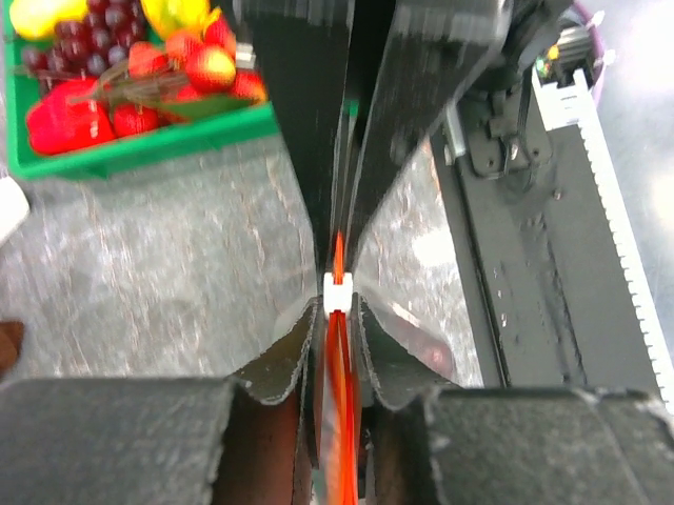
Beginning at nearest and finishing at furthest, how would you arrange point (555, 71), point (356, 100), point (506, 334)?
point (356, 100) < point (506, 334) < point (555, 71)

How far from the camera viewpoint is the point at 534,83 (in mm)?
385

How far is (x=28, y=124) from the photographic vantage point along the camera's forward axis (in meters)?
0.387

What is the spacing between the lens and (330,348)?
13.4 centimetres

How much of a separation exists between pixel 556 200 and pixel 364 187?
0.302 meters

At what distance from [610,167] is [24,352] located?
59.2 centimetres

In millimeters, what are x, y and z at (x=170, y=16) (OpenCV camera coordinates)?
(-168, -230, 396)

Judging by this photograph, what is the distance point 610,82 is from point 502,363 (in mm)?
274

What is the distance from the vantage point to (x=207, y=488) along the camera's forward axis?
0.034 meters

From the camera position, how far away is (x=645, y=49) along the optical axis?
37.4 centimetres

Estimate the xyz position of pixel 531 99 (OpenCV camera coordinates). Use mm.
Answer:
(172, -142, 376)

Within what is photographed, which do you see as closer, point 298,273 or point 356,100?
point 356,100

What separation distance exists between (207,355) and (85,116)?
24.3cm

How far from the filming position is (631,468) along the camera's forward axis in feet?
0.099

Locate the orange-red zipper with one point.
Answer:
[339, 400]

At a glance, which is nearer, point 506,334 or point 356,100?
point 356,100

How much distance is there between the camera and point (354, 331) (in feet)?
0.408

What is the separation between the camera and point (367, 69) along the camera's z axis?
99 mm
